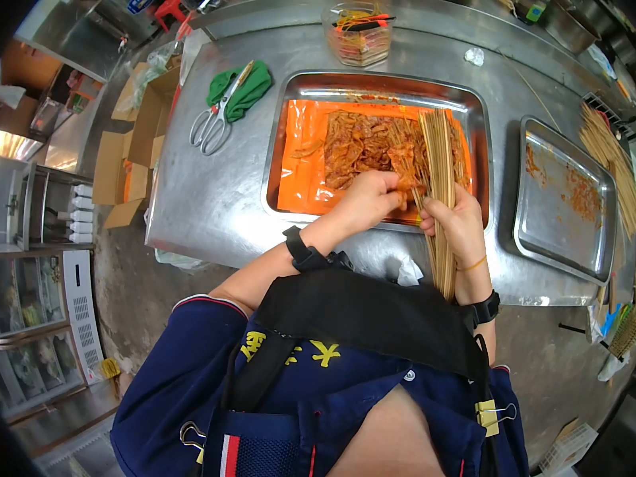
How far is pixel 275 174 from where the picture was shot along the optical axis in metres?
0.42

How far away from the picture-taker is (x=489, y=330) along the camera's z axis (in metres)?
0.27

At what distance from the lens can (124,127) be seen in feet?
4.73

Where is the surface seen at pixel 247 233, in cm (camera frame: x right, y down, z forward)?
(-13.0, -1.0, 43.8)

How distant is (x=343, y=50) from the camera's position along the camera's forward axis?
376 millimetres

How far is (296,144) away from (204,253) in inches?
11.03

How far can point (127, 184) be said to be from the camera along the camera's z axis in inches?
43.02

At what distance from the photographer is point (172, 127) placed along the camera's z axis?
500 mm

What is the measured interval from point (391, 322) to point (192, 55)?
83.2cm

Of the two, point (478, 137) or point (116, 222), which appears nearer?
point (478, 137)

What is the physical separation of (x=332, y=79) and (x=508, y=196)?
41.0 cm

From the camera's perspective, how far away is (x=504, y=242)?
364 millimetres

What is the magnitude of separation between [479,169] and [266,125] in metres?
0.42

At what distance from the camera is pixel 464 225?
25.1 cm

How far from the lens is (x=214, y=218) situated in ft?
1.50

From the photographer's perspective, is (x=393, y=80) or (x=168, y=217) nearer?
(x=393, y=80)

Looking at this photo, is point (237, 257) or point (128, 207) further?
point (128, 207)

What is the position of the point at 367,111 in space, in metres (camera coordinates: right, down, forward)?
(0.088, -0.230, 0.396)

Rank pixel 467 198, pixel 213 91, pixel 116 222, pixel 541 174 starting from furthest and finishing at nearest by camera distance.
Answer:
1. pixel 116 222
2. pixel 213 91
3. pixel 541 174
4. pixel 467 198

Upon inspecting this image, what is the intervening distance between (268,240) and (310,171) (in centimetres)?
14.2

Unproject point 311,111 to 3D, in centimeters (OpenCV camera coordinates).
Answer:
(-1.4, -23.5, 40.9)

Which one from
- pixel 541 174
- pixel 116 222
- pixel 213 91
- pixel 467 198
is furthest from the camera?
pixel 116 222

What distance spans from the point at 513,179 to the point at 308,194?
16.07 inches
